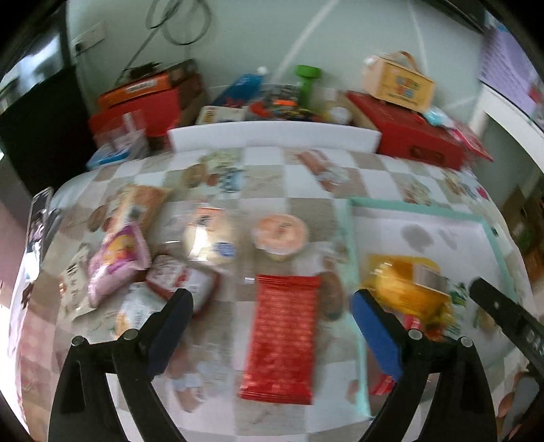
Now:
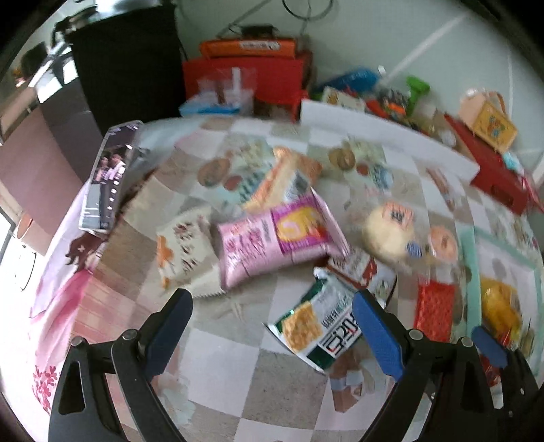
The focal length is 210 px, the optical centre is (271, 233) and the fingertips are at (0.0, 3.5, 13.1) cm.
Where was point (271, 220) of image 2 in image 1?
[102, 251]
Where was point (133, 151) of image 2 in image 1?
[46, 214]
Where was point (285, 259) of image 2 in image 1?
[114, 279]
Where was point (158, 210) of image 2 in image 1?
[63, 256]
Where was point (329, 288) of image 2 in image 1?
[133, 298]
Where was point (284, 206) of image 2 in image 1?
[108, 239]
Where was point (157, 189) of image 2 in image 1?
[61, 241]
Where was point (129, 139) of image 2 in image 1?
[44, 205]
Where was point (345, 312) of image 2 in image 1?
[146, 316]
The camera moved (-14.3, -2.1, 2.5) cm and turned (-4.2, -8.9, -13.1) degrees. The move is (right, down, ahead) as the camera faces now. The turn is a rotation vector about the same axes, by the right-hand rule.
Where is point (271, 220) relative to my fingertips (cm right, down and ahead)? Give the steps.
Same point in image 1: (102, 251)
Lens distortion: too large to triangulate
Depth by eye ≈ 16.1 cm
Right of the camera = (x − centre x) × depth / focal length = (271 − 271) × 16.1 / 210 = 0.0 cm
Down from the camera = (y − centre y) × depth / focal length = (220 − 233) × 16.1 / 210 = -1.0 cm
From the fingertips = (right, down, depth) − fingertips = (0.0, -1.0, 16.1) − (0.0, 3.5, 13.1) = (0.0, -4.5, 3.0) cm
Would closing now pinch that exact spot? no
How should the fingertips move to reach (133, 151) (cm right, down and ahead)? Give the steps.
Same point in image 1: (46, 214)
Lens distortion: too large to triangulate
Depth by eye ≈ 21.6 cm
Right of the camera ≈ -18.2 cm
Down from the camera ≈ -10.9 cm
From the fingertips = (right, down, depth) − fingertips = (-18.2, -10.9, 21.6) − (0.0, 3.5, 13.1) = (-18.2, -14.4, 8.5) cm
Would closing now pinch that exact spot? no
